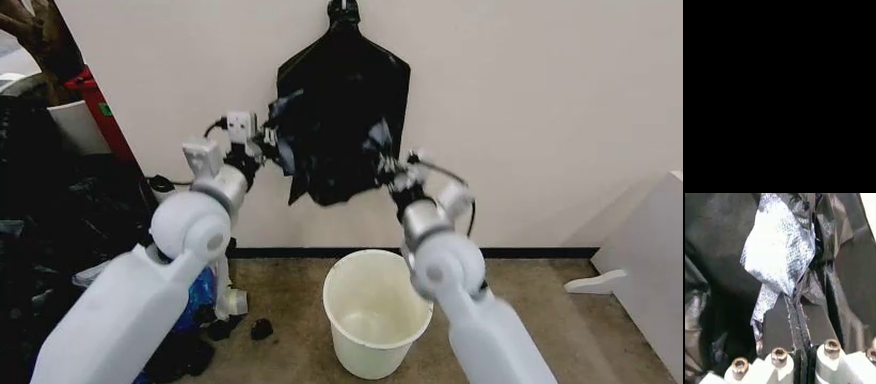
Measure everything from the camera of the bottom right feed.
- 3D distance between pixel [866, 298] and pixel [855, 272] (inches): 1.3
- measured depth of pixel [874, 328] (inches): 11.2
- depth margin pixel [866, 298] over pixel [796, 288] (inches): 5.7
